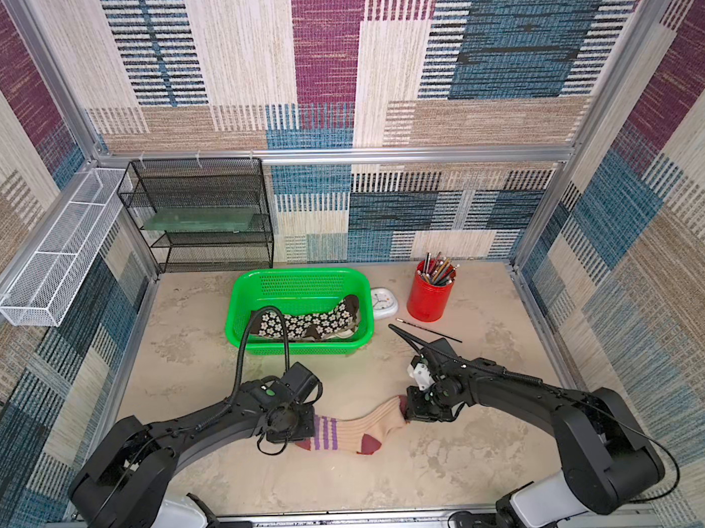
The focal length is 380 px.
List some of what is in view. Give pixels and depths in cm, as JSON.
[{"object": "green glass plate", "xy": [230, 218], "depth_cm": 108.8}, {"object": "black wire mesh shelf", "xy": [198, 212], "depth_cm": 108.5}, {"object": "red pencil cup", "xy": [431, 286], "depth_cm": 98.3}]
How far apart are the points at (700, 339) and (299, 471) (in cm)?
79.2
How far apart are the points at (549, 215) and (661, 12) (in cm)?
47.6
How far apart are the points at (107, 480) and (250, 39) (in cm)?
80.9
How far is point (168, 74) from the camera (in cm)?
81.3
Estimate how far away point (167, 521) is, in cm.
53.6
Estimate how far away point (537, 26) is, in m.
0.760
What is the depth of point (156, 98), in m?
0.851
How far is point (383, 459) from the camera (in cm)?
85.8
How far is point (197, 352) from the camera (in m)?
1.032
